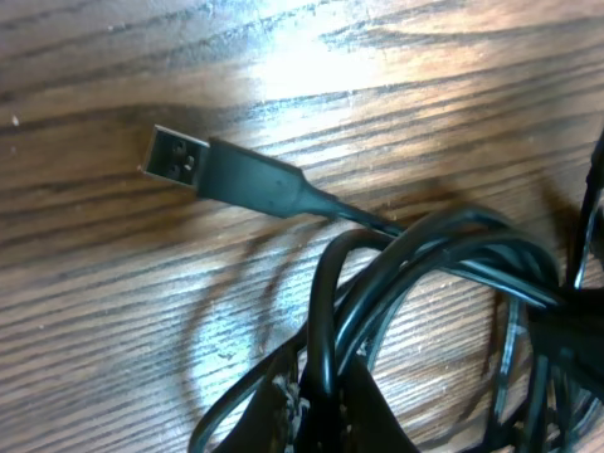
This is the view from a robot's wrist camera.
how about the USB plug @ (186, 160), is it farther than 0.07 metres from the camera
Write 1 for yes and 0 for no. 1
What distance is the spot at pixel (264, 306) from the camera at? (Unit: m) About 0.126 metres.
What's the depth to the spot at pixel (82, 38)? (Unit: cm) It's 9.2 centimetres away.
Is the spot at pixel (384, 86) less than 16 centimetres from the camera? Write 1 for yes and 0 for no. 1
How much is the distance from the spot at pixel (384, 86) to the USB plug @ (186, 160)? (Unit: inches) It comes to 2.3 inches.
